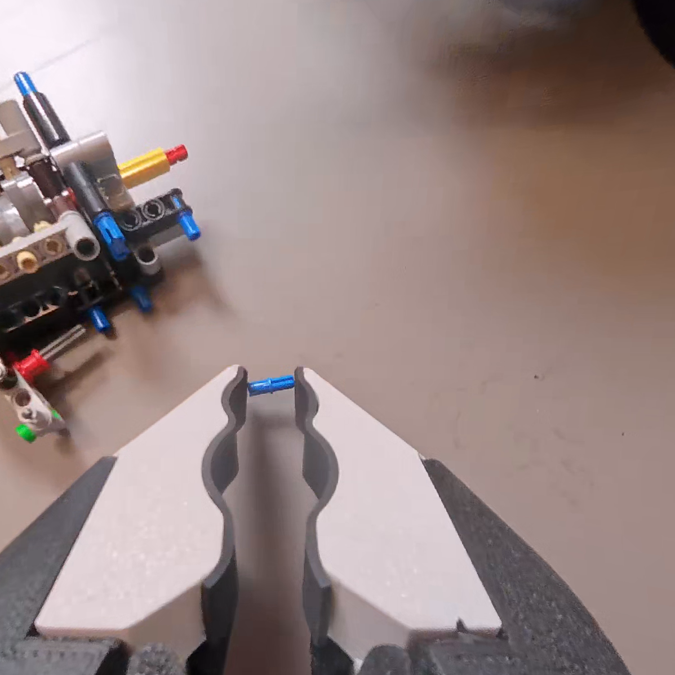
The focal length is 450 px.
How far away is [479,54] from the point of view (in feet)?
0.735

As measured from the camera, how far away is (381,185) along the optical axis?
19.6cm

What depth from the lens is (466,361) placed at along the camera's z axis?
0.600ft

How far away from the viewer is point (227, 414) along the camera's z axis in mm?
105

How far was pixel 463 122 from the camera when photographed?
0.213 metres

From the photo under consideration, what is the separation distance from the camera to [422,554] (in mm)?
73

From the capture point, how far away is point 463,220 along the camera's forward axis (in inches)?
7.88

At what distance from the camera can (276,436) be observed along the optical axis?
0.157 metres

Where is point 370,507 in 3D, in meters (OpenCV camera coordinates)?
(0.006, 0.032, 0.081)

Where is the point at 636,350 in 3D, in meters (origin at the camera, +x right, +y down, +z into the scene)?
(0.116, 0.009, 0.202)

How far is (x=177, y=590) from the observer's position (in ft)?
0.196

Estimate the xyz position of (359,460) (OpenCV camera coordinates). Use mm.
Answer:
(4, 27, 94)
